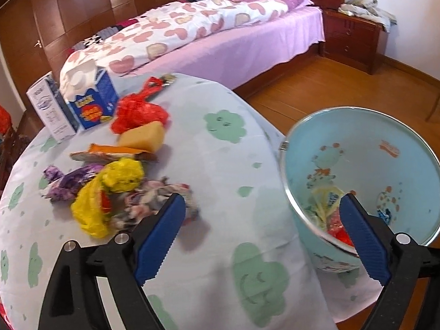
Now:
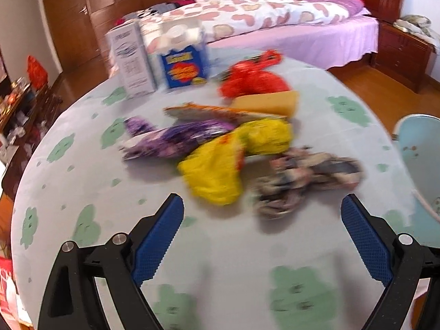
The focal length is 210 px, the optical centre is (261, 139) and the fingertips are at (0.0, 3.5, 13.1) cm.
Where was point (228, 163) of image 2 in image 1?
[93, 203]
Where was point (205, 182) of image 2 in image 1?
[83, 220]
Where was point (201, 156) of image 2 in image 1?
[79, 198]
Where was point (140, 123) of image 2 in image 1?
[53, 172]
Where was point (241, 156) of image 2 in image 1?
[101, 197]
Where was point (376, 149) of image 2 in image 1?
[242, 168]
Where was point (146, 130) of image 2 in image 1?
[58, 177]
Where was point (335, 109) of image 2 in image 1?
[208, 128]
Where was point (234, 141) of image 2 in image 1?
[95, 184]
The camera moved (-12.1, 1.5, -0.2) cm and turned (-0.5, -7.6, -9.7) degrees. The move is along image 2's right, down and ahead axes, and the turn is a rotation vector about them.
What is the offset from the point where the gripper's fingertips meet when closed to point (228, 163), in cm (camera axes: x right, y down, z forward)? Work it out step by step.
Same point in image 1: (93, 203)
Lens distortion: too large to triangulate
Depth ≈ 16.7 cm
Right of the camera = (x − centre x) × depth / focal length = (228 − 261) × 16.7 / 210 = -2.6 cm
Down from the camera = (y − centre y) × depth / focal length = (163 − 139) × 16.7 / 210 = 1.9 cm
From the fingertips = (right, down, depth) − fingertips = (-2.6, 1.9, 16.7) − (0.0, 3.5, 13.1) = (-2.6, -1.6, 3.6) cm
Would closing now pinch that exact spot? no
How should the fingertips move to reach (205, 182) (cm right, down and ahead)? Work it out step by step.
Same point in image 1: (83, 220)
Lens distortion: too large to triangulate
Depth ≈ 16.2 cm
Right of the camera ≈ -4.5 cm
Down from the camera ≈ 3.4 cm
From the fingertips = (right, down, depth) − fingertips = (-4.5, 3.4, 16.2) − (0.0, 3.5, 13.1) = (-4.5, -0.1, 3.1) cm
Would closing now pinch that exact spot? no
